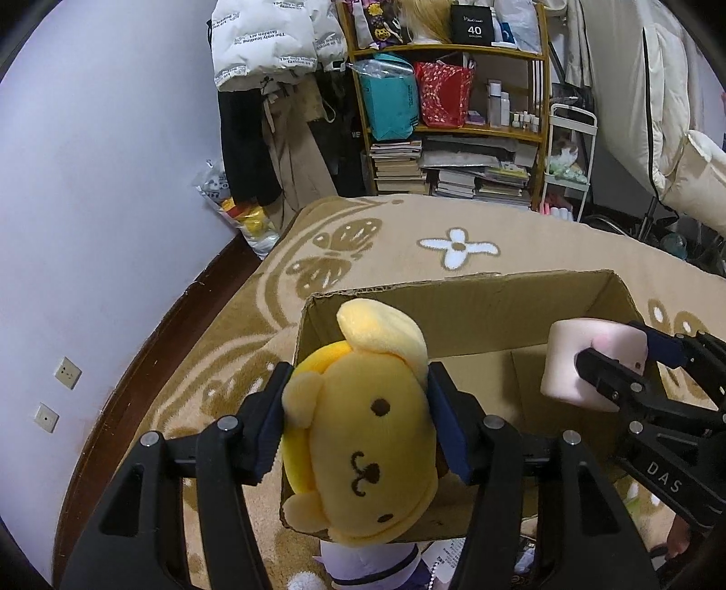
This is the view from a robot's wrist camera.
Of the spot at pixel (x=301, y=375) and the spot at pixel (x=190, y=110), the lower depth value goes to the spot at pixel (x=301, y=375).
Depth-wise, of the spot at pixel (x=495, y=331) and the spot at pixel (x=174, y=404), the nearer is the spot at pixel (x=495, y=331).
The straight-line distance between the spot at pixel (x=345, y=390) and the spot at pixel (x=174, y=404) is 303 millimetres.
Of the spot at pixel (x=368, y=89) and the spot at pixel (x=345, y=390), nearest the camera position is the spot at pixel (x=345, y=390).
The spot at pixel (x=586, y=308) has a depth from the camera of 187 millimetres.
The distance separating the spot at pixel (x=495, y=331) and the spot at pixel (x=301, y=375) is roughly 181 millimetres.
